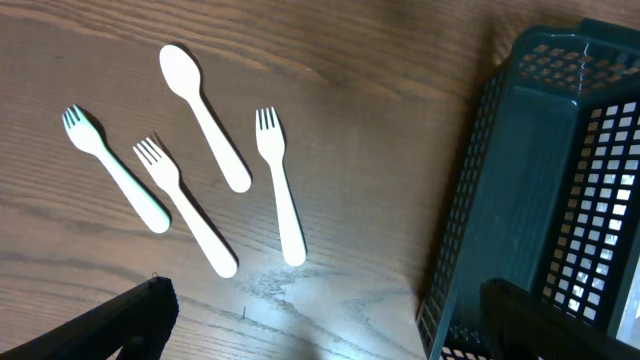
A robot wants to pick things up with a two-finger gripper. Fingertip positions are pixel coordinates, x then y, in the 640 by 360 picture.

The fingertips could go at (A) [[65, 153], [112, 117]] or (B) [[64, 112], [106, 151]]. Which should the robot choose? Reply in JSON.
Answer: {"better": "A", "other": "slips"}

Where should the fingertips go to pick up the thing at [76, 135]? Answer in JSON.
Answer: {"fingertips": [[70, 150], [104, 118]]}

